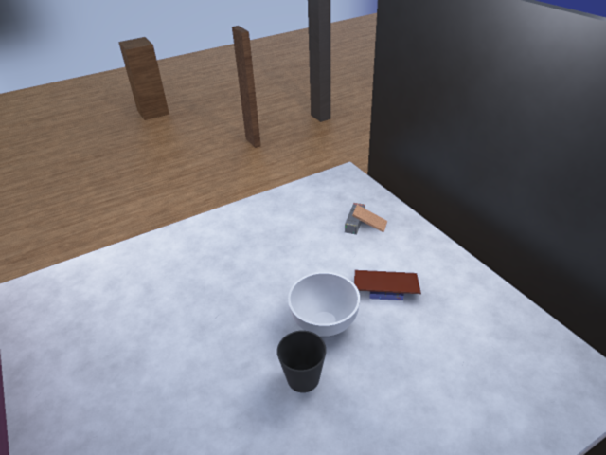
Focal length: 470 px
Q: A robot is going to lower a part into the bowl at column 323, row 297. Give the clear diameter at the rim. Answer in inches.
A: Approximately 5.6 in.
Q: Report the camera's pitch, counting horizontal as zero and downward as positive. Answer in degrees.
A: Approximately 39°.
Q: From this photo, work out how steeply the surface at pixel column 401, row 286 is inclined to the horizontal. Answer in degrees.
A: Approximately 15°.
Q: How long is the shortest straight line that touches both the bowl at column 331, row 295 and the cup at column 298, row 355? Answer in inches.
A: Approximately 1.1 in.
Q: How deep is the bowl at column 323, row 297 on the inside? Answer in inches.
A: Approximately 3.0 in.
